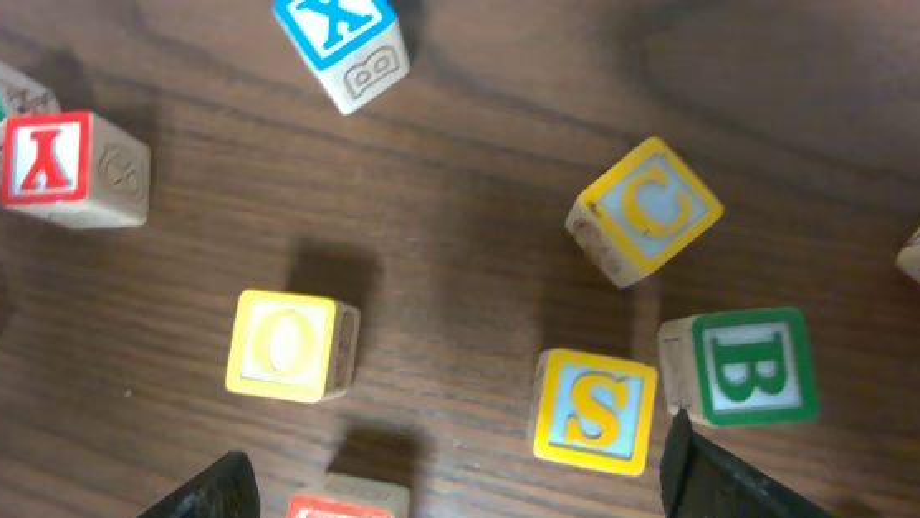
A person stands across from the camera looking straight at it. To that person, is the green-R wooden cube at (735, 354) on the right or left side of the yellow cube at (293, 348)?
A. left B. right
A. left
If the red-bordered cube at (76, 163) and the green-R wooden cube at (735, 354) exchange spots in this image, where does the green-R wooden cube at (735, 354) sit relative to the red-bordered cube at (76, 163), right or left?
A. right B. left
B. left
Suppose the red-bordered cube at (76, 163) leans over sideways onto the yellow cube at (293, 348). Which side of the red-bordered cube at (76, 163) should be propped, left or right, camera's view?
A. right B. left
A. right
